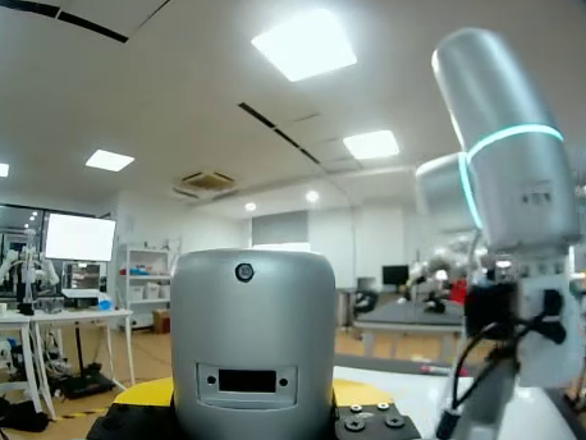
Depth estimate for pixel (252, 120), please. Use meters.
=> 2.81
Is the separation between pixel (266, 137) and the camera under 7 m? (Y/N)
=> Y
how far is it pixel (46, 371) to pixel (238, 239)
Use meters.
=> 4.94
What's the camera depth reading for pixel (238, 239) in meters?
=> 6.12
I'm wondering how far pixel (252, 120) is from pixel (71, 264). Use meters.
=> 2.26
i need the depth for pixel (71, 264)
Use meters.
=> 1.57
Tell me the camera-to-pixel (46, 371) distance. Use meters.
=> 1.33
